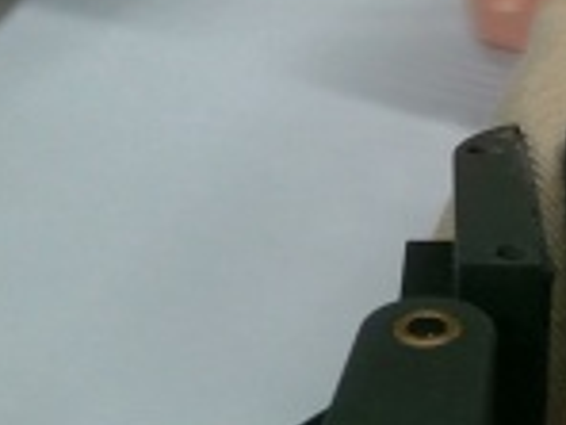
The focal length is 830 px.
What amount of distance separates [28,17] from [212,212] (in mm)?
123

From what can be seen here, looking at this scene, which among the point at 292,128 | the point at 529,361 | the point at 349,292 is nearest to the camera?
the point at 529,361

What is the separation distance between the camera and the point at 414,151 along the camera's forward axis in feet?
0.72

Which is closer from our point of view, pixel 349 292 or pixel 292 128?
pixel 349 292

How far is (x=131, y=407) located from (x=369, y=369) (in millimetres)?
141

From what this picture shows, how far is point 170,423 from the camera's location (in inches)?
7.44

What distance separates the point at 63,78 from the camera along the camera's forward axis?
0.912ft

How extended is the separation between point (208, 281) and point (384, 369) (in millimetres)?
151

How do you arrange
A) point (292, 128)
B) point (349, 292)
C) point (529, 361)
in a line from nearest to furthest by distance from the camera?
point (529, 361) < point (349, 292) < point (292, 128)

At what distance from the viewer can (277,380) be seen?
18.8 centimetres

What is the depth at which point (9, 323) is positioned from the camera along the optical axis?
8.64 inches

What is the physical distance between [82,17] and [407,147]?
13.4 centimetres

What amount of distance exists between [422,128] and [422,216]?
1.22 inches

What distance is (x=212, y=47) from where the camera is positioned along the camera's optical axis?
0.889 feet

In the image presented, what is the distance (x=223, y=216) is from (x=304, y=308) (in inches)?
1.51

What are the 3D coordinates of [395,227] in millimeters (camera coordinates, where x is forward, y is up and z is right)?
(205, -4, 28)

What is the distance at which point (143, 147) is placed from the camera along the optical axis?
0.813 feet

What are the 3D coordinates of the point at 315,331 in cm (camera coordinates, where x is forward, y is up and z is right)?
(19.3, -2.7, 0.8)

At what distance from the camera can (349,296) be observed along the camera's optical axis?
0.20m

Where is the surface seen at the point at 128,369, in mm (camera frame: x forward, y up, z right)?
(201, -35, -33)

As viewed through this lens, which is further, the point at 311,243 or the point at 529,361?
the point at 311,243

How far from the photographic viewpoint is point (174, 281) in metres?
0.21

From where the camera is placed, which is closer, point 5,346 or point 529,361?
point 529,361
